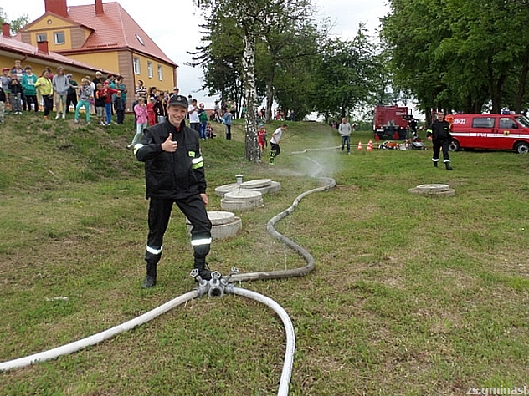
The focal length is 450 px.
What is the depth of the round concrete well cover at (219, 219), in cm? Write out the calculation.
Edges: (208, 218), (236, 216)
Physical span ≈ 39.5 cm
Span in the image = √((236 - 208)² + (218 - 216)²) = 28 px
Distance from the camera = focal length · physical span / span in the image = 450 · 39.5 / 28 = 634.8 cm
